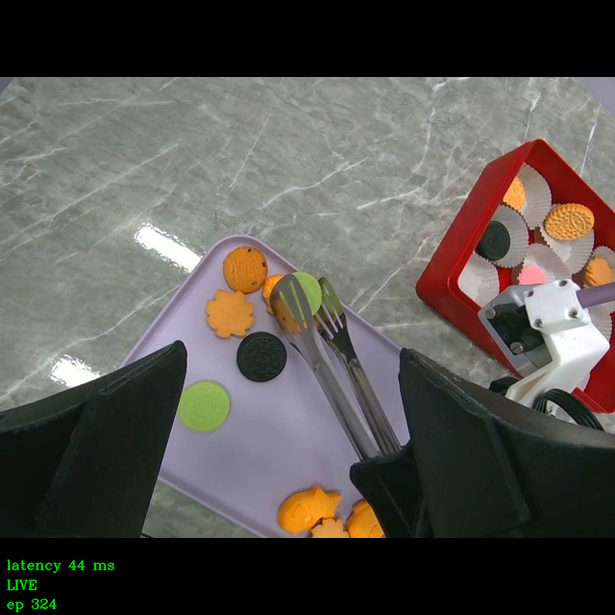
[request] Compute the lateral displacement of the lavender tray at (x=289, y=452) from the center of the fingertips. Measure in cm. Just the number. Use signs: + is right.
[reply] -1.0
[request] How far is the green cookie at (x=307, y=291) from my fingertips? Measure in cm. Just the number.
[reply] 18.6
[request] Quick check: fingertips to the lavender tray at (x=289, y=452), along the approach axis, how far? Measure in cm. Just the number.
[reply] 4.1
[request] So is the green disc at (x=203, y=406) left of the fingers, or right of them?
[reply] left
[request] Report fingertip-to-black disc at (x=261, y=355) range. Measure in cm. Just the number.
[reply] 19.7
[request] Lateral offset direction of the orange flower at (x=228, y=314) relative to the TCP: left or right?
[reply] left
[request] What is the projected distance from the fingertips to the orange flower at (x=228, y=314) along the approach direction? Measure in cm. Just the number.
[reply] 12.8
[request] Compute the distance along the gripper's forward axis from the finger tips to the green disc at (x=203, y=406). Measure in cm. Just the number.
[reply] 6.2
